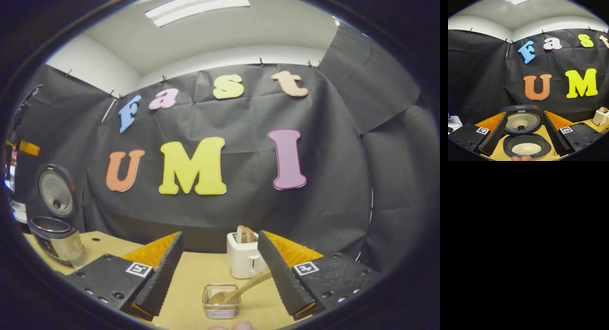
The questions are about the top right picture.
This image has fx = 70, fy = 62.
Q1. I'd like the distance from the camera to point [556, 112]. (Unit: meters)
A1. 0.593 m

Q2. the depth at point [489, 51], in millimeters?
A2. 766 mm

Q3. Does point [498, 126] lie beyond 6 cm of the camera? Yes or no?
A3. Yes

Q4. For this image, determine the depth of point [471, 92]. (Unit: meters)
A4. 0.597 m

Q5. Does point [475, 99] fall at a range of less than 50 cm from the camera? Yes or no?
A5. No

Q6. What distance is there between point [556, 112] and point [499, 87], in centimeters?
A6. 73.7 cm

